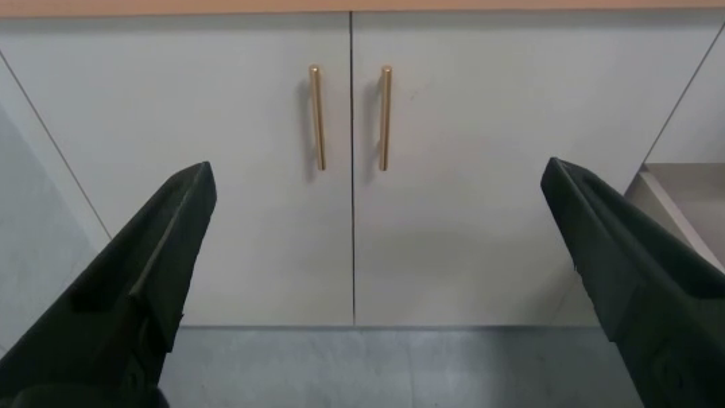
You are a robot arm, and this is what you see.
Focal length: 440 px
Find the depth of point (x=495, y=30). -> Its depth is about 48.8 centimeters.
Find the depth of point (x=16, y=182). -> Its depth is about 56.9 centimeters.
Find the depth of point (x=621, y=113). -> Its depth is about 58.0 centimeters.
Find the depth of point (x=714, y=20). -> Its depth is about 49.0 centimeters.
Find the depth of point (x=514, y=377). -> Its depth is about 101.2 centimeters.
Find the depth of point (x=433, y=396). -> Its depth is about 98.3 centimeters.
